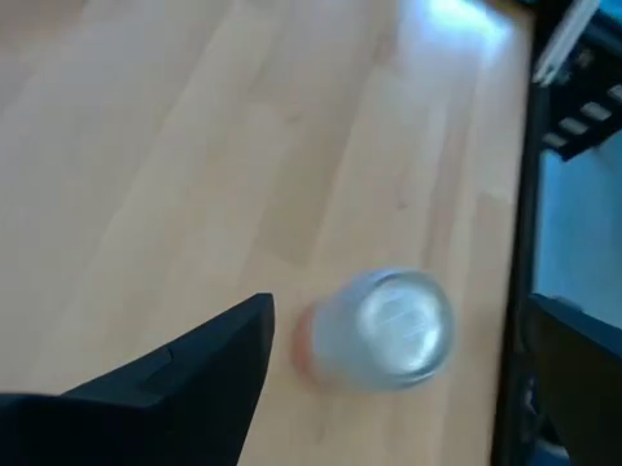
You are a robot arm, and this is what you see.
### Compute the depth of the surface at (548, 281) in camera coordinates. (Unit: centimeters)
About 145.8 cm.

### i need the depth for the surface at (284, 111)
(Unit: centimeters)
About 37.0 cm.

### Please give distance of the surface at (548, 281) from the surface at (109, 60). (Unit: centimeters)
About 155.2 cm.

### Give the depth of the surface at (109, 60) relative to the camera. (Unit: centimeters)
About 34.2 cm.

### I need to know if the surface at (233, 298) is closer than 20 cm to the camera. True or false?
False.

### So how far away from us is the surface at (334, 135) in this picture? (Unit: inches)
About 14.8 in.

